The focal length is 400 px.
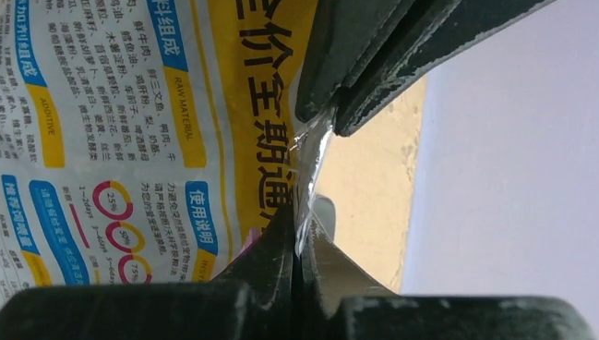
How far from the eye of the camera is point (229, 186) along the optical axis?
0.14 meters

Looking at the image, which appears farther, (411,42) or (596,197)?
(596,197)

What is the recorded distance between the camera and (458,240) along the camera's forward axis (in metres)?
0.71

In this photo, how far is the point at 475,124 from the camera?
67.4 centimetres

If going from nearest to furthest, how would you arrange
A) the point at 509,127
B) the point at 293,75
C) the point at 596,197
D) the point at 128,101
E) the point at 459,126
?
the point at 293,75 → the point at 128,101 → the point at 596,197 → the point at 509,127 → the point at 459,126

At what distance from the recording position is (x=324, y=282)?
8.0 centimetres

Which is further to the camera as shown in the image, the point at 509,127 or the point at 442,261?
the point at 442,261

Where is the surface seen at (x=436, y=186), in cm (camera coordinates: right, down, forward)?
(24.9, 2.9, 72.8)

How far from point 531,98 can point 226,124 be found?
62.2 centimetres

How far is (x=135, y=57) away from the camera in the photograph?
0.442ft

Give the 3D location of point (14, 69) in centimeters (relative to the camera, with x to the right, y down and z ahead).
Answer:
(-10.9, -3.8, 15.1)

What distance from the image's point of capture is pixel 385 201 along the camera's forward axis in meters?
0.66

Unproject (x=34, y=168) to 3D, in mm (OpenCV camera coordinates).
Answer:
(-111, -1, 166)

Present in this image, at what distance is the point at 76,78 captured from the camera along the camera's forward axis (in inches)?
5.66

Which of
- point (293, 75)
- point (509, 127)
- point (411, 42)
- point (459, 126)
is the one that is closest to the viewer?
point (411, 42)

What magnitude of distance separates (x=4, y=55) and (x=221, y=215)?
10.3 cm

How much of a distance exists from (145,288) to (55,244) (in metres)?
0.17

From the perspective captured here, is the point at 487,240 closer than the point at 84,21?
No

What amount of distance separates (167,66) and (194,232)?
6.2 centimetres

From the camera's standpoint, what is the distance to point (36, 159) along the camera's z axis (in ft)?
0.54

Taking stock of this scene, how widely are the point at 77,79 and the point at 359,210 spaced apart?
0.51 m

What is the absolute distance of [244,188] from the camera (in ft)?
0.46

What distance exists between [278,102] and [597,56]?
62.3 cm
